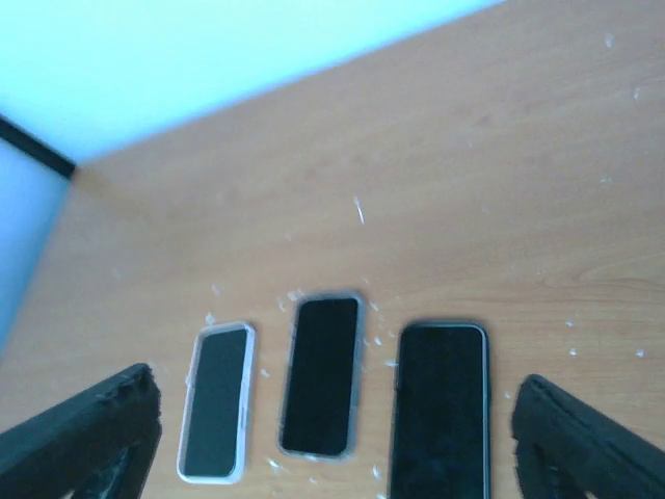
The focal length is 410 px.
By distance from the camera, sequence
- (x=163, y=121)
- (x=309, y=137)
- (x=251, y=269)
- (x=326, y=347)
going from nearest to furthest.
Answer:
(x=326, y=347) → (x=251, y=269) → (x=309, y=137) → (x=163, y=121)

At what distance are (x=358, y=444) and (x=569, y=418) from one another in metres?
0.309

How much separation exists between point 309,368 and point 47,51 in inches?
24.22

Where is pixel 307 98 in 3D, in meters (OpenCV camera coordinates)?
(-0.037, -0.218, 0.593)

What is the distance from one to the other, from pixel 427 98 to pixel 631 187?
241mm

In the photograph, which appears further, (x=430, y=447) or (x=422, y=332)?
(x=422, y=332)

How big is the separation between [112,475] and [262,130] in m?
0.573

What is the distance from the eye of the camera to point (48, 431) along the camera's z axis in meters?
0.062

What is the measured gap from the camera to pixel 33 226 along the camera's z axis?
78.3cm

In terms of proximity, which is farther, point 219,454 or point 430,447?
point 219,454

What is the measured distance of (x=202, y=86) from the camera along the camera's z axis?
652 millimetres

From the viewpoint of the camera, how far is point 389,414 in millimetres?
349

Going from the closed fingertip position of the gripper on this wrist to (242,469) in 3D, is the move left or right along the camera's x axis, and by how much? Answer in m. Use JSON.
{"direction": "left", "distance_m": 0.087}

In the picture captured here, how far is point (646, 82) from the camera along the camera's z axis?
0.380m

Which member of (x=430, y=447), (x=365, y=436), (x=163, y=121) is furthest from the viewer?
(x=163, y=121)

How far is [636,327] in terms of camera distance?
0.300 m

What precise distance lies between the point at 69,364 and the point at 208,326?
24.4cm

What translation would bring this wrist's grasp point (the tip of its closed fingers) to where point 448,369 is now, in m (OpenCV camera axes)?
(0.095, 0.068, 0.240)

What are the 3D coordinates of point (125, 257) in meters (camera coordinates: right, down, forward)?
(-0.314, 0.015, 0.614)

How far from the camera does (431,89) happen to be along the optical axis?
0.494 metres

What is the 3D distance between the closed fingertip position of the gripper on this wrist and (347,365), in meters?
0.289

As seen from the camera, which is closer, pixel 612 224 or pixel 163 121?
pixel 612 224

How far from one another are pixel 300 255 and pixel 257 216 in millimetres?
99

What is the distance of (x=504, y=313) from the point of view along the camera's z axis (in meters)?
0.345

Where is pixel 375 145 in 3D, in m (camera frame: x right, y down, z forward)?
(0.053, -0.124, 0.494)

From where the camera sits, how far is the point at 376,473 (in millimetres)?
333

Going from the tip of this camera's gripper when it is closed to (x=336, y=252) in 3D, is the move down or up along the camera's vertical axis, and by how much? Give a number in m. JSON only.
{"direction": "up", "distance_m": 0.028}
